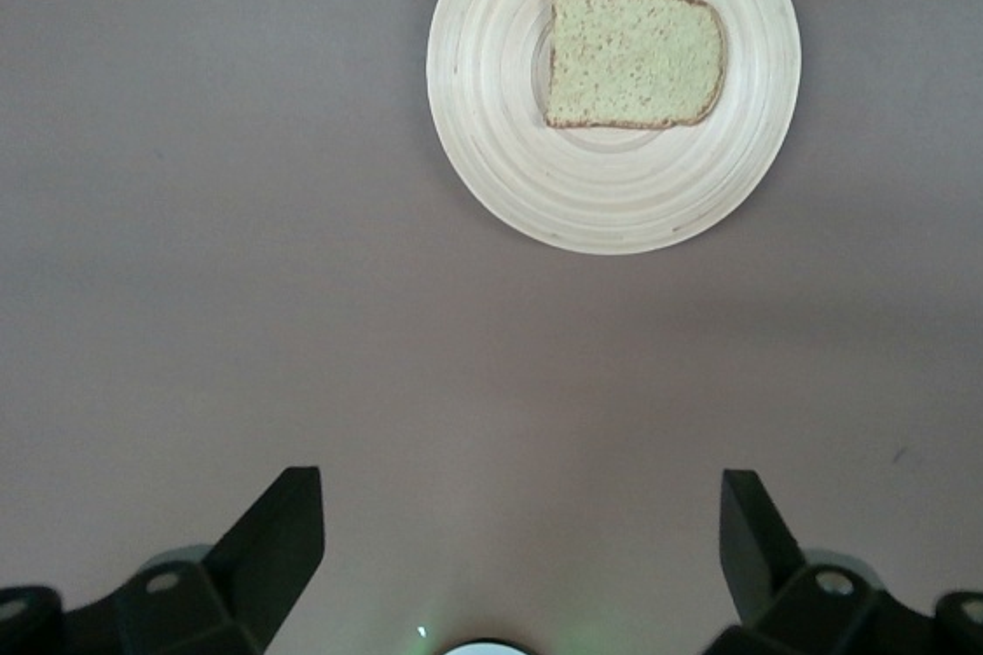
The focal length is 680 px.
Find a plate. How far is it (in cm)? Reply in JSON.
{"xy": [596, 189], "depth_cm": 58.8}
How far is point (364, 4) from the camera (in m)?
0.582
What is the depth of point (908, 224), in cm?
60.0
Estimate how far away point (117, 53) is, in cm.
59.8
